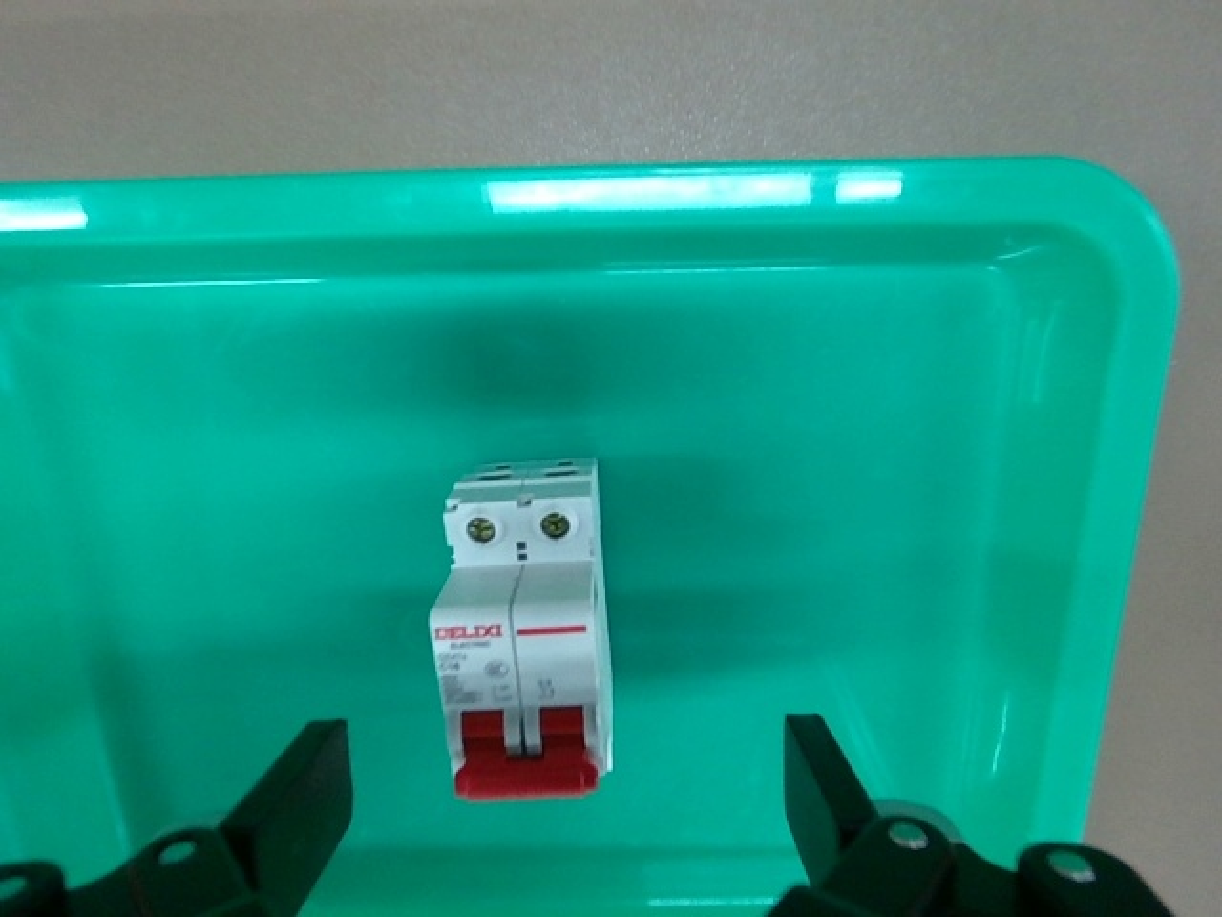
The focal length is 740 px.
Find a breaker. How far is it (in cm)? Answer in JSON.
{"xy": [520, 612], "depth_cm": 16.5}
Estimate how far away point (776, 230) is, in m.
0.18
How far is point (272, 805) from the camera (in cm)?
11.7
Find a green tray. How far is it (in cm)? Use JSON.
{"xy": [860, 386], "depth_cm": 20.8}
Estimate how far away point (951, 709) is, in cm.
23.3
